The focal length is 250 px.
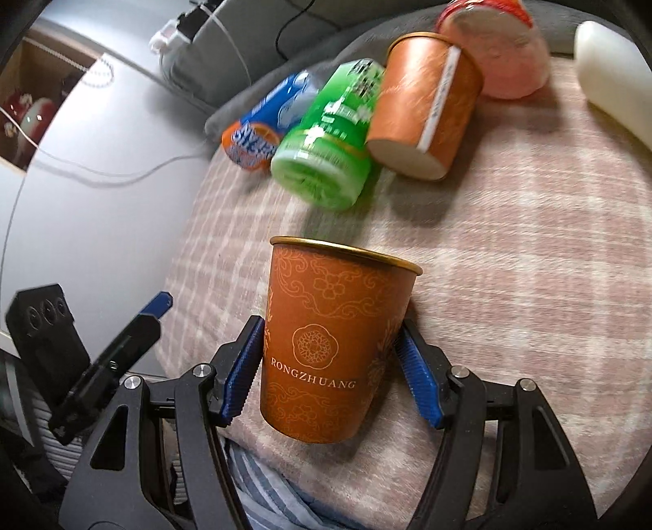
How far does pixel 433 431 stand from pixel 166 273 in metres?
0.52

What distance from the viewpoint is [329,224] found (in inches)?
7.49

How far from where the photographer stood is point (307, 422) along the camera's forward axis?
8.5cm

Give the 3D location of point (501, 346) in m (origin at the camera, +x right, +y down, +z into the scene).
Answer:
(0.083, 0.043, 0.094)

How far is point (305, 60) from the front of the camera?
0.26 meters

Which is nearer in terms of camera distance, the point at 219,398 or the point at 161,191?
the point at 219,398

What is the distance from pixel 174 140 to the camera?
16.77 inches

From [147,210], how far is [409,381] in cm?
52.8

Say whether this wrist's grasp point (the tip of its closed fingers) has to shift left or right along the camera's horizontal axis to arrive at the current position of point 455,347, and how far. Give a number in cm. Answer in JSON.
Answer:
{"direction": "right", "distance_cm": 6.2}

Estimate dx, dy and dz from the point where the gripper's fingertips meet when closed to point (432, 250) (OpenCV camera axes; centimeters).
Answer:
(5.9, -4.1, 0.6)

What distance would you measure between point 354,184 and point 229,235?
0.19 m

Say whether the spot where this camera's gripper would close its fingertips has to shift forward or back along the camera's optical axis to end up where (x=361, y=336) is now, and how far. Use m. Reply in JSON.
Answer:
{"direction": "back", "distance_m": 0.045}

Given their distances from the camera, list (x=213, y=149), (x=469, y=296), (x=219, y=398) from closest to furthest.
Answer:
(x=219, y=398) → (x=469, y=296) → (x=213, y=149)

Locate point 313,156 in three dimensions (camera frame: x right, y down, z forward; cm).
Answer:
(-0.8, -5.7, 13.5)

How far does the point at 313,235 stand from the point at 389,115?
10.9cm

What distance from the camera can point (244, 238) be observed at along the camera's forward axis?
0.843 ft

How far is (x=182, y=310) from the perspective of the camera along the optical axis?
304 mm

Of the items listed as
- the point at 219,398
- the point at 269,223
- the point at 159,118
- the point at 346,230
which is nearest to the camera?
the point at 219,398

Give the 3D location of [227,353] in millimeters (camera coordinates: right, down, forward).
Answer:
(-38, 36, 85)

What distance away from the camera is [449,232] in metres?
0.13

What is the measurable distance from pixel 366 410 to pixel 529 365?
0.08 m

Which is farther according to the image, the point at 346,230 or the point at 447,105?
the point at 346,230

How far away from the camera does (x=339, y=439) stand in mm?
90

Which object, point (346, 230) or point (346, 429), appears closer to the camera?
point (346, 429)

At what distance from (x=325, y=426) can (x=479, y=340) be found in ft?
0.27

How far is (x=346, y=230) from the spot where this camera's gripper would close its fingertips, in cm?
7.5

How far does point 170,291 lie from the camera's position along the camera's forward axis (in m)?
0.36
